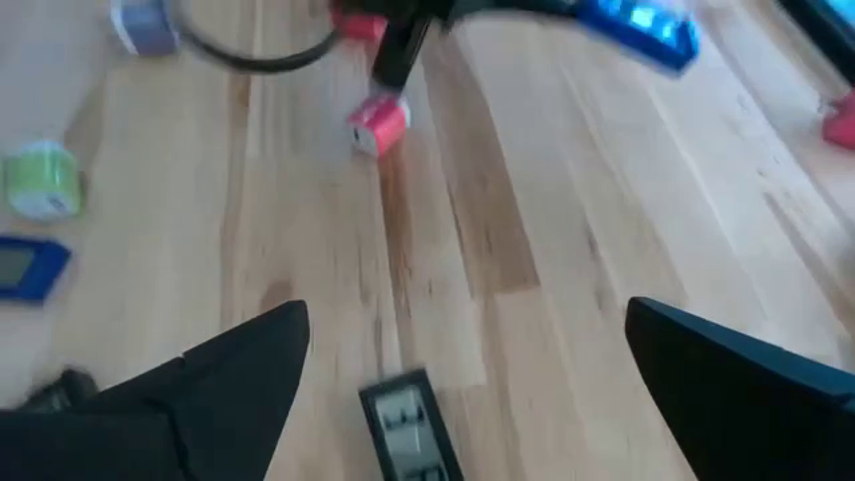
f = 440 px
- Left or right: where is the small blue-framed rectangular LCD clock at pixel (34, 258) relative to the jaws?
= left
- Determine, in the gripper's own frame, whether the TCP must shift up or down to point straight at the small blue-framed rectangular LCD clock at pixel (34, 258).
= down
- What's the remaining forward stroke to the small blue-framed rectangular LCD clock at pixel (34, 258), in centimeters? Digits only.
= 11.7
